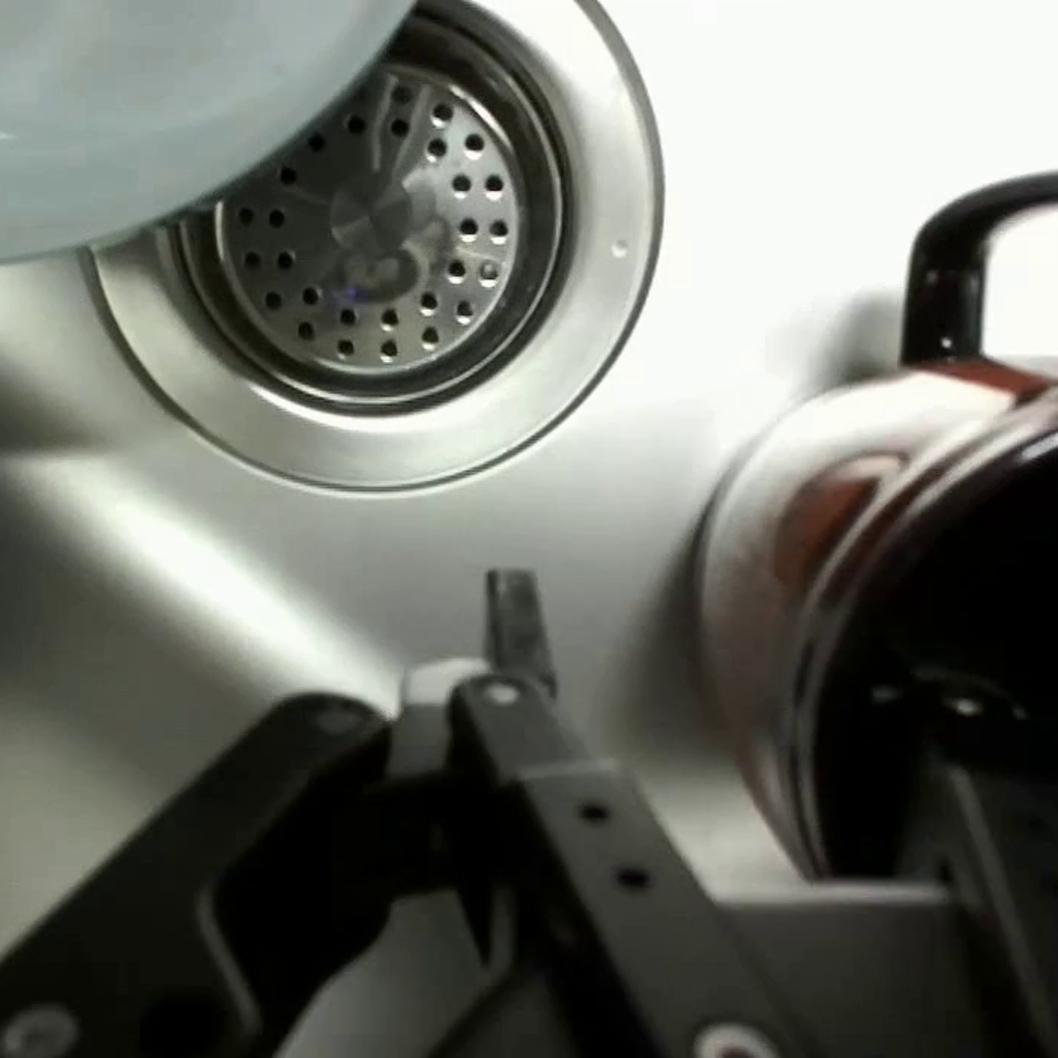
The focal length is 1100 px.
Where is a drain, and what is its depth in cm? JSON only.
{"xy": [371, 257], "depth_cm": 23.3}
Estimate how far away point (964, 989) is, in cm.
8.8
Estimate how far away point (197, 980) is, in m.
0.085
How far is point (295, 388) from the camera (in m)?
0.238
